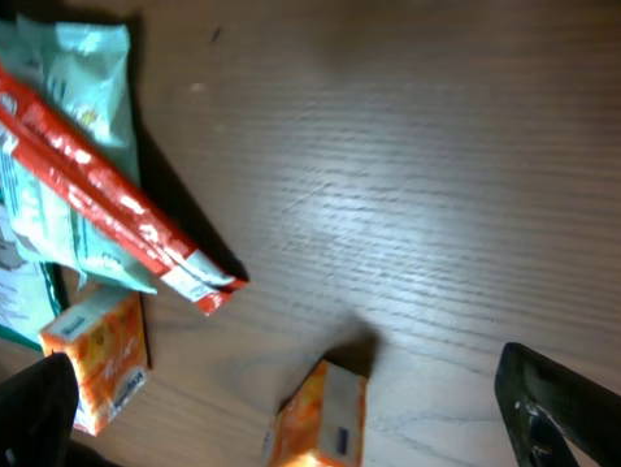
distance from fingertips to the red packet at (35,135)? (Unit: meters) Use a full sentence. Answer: The Euclidean distance from the gripper fingertips to the red packet at (35,135) is 0.143 meters.
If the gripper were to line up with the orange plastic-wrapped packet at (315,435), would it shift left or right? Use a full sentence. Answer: With respect to the fingers, the orange plastic-wrapped packet at (315,435) is located on the right.
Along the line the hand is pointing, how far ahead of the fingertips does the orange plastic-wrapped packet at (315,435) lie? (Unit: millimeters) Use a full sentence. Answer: Ignoring sideways offset, the orange plastic-wrapped packet at (315,435) is ahead of the fingertips along the approach axis by 56 millimeters.
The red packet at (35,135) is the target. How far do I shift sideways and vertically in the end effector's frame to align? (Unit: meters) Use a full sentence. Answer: Aligning the claw with the red packet at (35,135) in gripper coordinates takes 0.098 meters left and 0.036 meters up.
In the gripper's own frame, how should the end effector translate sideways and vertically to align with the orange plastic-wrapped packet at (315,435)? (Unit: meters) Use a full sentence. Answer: In the gripper frame, pointing the fingers straight at the orange plastic-wrapped packet at (315,435) calls for a shift of 0.016 meters right and 0.083 meters down.
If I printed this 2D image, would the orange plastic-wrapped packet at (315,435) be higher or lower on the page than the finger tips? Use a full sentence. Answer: In the 2D image, the orange plastic-wrapped packet at (315,435) appears lower than the finger tips.
